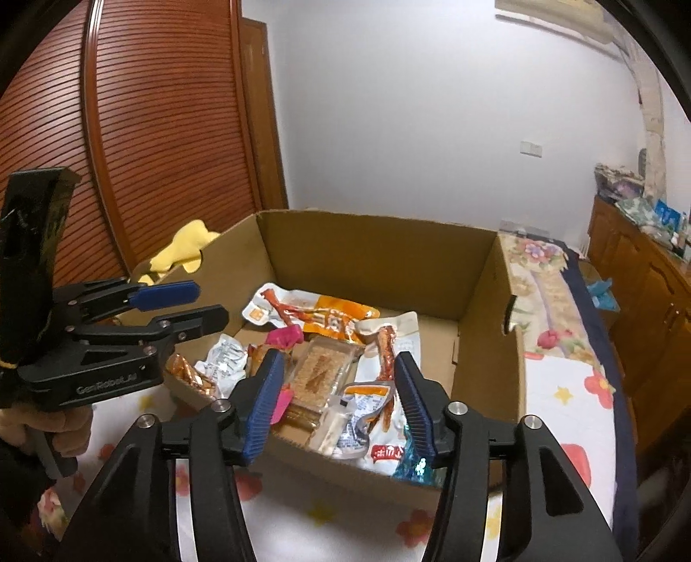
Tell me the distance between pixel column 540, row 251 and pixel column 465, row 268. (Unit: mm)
1045

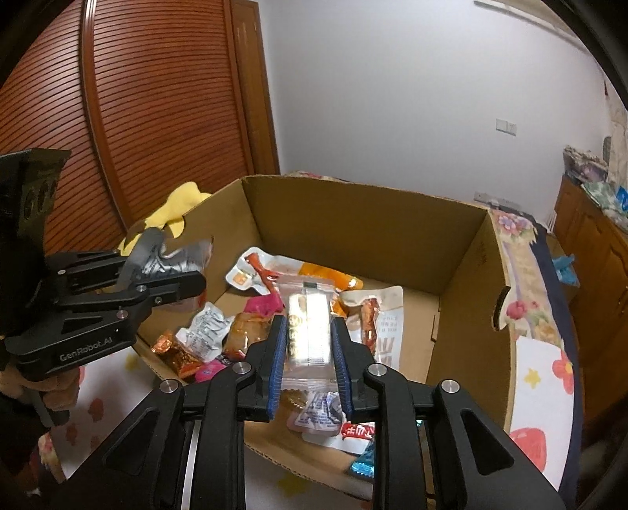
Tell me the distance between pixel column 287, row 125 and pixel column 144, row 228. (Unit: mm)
1808

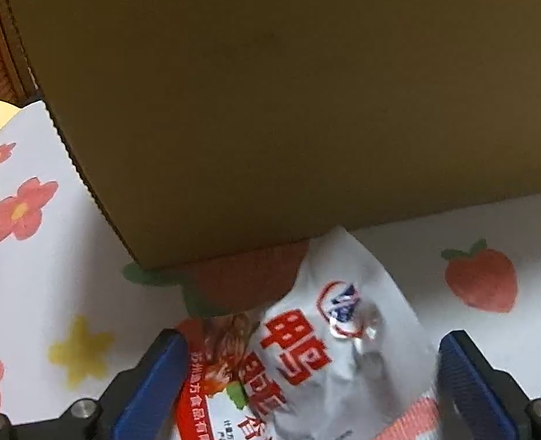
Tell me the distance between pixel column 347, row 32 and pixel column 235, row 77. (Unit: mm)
30

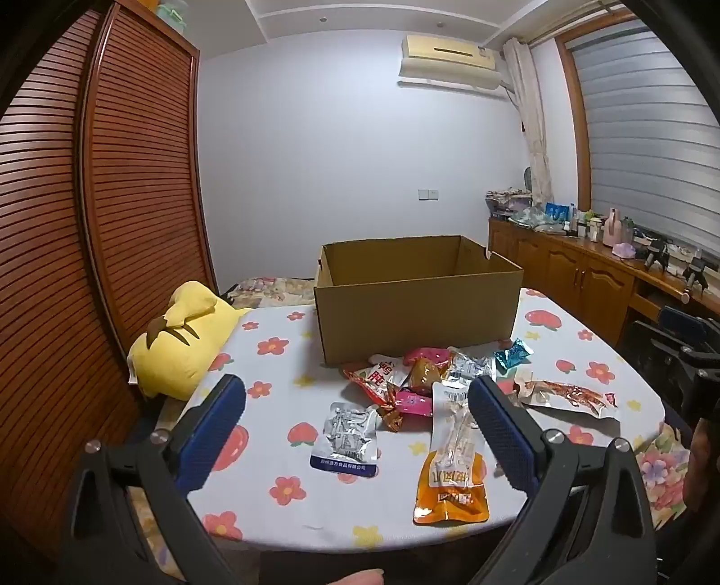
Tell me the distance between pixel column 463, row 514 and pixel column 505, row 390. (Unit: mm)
184

